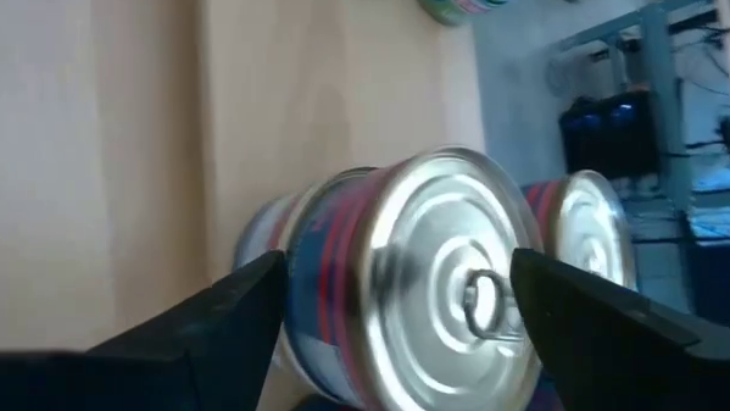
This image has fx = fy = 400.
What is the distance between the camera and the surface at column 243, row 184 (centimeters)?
The camera is 16.7 centimeters from the surface at column 243, row 184.
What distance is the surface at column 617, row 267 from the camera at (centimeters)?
20.1 centimeters or so.
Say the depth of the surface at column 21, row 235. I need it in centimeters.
Roughly 15.5 centimeters from the viewpoint.
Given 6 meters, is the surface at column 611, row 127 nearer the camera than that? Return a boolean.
true
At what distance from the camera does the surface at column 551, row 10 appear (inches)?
104.6 inches.
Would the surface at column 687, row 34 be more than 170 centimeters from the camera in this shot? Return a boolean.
true
